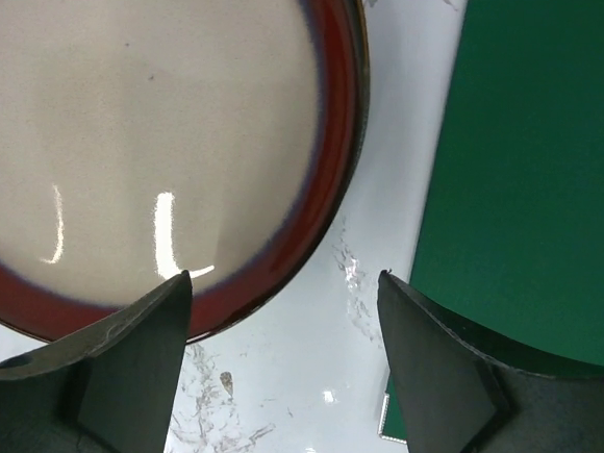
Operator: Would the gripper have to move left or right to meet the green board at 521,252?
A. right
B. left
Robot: A.
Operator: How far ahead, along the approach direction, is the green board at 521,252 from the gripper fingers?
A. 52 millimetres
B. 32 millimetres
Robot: B.
